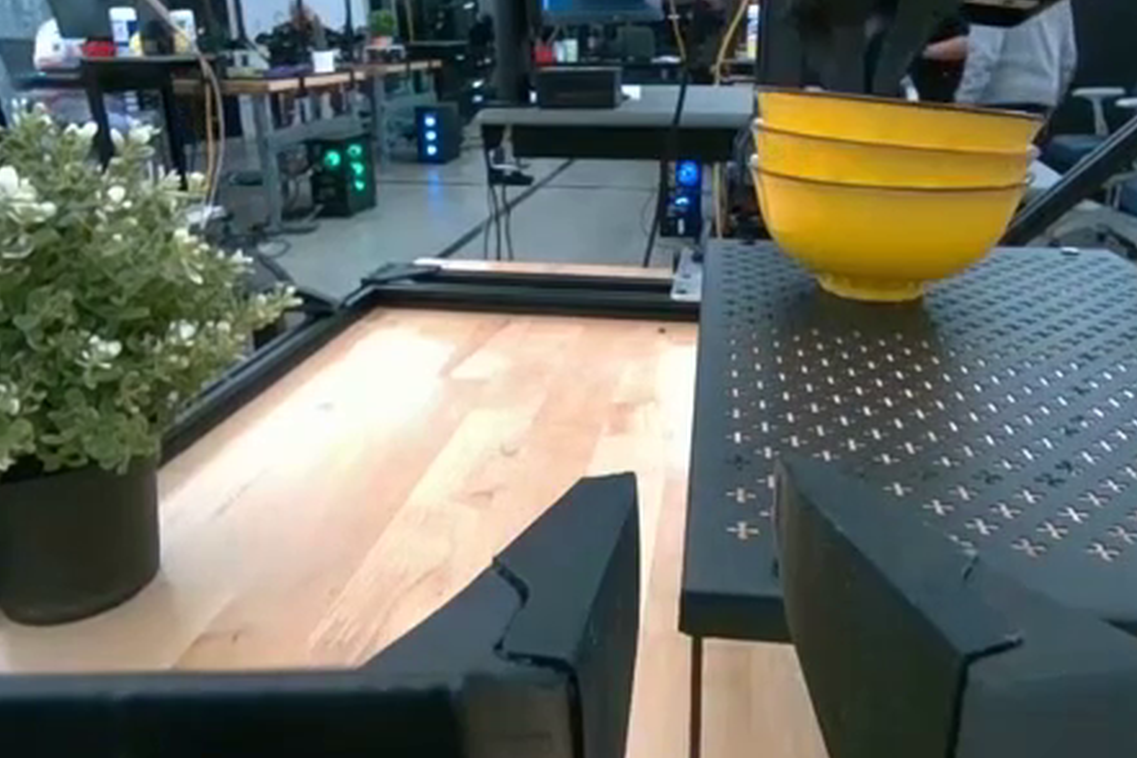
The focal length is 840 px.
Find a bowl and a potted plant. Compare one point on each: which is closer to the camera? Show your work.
Bowl: at (805, 158), depth: about 32.8 cm
Potted plant: at (21, 315), depth: about 29.0 cm
Compare the depths: 29.0 < 32.8
Answer: potted plant
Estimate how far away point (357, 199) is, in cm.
394.2
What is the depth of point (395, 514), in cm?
46.9
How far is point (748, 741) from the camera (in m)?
0.32
